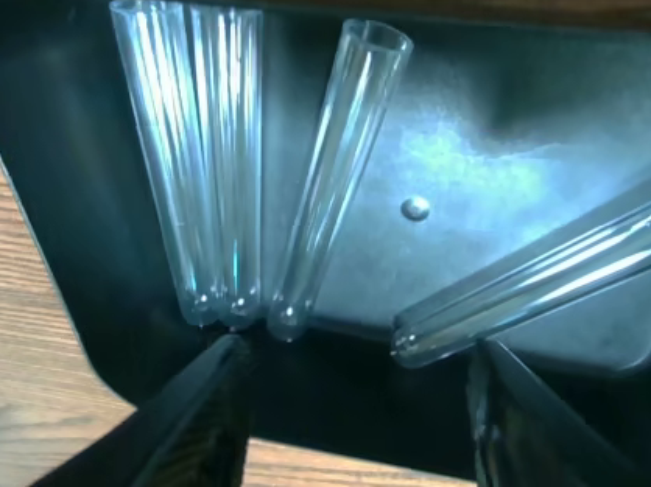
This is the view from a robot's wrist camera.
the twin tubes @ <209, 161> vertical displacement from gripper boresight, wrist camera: 1.5 centimeters up
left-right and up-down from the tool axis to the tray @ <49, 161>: 7.7 centimeters to the left / 2.6 centimeters up
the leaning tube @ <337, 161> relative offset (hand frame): 0.8 centimeters to the left / 1.7 centimeters up / 6.3 centimeters forward
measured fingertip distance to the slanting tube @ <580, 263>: 8.3 centimeters
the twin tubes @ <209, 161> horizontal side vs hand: left
